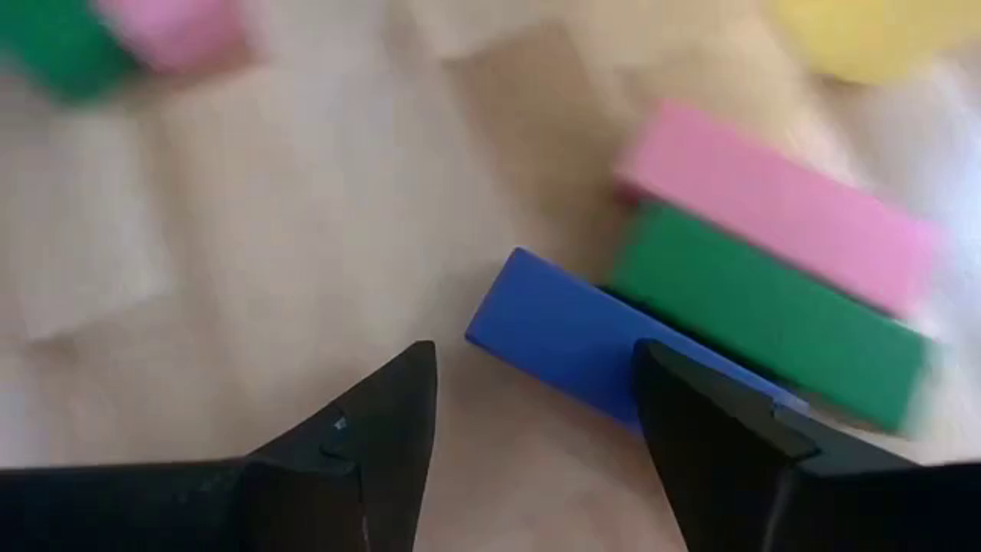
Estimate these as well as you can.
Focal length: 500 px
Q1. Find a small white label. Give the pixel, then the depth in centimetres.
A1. Small white label not found.

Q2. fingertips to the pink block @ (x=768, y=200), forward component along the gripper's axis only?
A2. 0.5 cm.

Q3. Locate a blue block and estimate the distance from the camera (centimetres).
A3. (x=583, y=345), 9.9 cm

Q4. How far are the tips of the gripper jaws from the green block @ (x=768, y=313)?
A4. 4.5 cm.

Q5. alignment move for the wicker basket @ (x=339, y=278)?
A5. Not in frame.

